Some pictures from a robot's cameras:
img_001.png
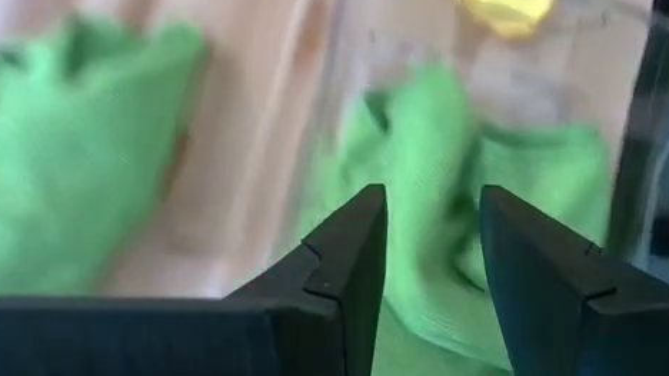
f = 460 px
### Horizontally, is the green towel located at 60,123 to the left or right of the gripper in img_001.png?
left

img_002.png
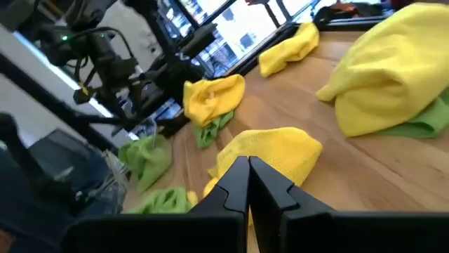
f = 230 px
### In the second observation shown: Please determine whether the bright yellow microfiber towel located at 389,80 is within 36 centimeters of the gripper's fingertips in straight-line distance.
yes

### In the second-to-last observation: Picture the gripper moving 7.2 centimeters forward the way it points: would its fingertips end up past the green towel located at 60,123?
no

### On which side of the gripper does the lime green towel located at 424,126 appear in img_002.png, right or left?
right

